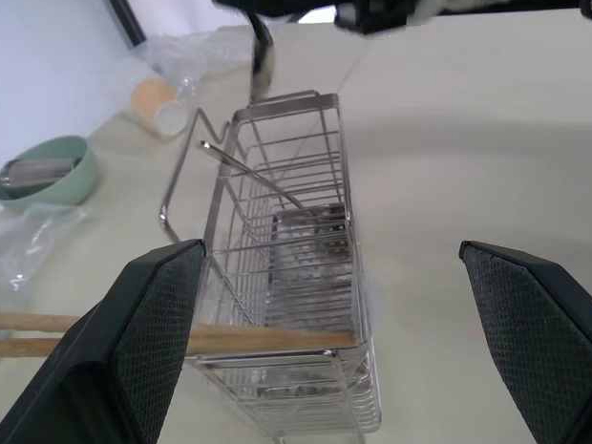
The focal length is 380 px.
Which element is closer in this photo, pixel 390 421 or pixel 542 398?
pixel 542 398

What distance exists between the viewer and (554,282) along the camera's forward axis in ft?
0.231

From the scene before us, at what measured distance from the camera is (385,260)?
1.065 feet

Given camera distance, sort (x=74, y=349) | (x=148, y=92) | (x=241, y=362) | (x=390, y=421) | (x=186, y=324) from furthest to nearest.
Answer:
(x=148, y=92)
(x=390, y=421)
(x=241, y=362)
(x=186, y=324)
(x=74, y=349)

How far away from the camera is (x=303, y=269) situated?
323 mm

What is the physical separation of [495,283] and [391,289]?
8.78 inches

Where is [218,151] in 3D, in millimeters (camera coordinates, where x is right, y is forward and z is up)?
(-47, 230, 43)

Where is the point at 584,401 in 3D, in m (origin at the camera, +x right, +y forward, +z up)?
(0.046, 0.059, -0.029)

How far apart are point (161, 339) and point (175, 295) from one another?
0.035ft

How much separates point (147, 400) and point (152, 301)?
0.017 m

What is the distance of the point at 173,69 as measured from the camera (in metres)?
0.609

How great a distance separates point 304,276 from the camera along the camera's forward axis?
32.0cm

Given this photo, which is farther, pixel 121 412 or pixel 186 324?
pixel 186 324

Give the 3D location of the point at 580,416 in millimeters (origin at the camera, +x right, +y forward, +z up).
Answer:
(46, 60, -32)

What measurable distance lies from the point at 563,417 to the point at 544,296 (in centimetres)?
2.0

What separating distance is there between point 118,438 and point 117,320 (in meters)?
0.019

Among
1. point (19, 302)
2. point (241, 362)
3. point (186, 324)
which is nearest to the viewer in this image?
point (186, 324)

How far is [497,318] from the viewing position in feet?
0.280

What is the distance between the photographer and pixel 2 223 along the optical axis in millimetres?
450

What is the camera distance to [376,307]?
0.972 feet

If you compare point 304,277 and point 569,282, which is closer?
point 569,282

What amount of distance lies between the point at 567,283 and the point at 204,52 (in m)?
0.688

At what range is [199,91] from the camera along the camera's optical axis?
0.646 m
